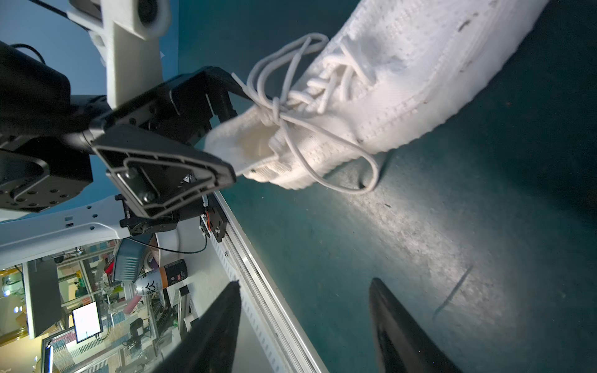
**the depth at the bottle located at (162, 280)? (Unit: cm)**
67.1 centimetres

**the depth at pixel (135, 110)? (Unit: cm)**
15.6 centimetres

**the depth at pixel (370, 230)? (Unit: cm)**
18.7 centimetres

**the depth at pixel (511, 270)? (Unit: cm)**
12.3 centimetres

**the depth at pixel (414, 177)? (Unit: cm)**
15.4 centimetres

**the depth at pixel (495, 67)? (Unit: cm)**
10.7 centimetres

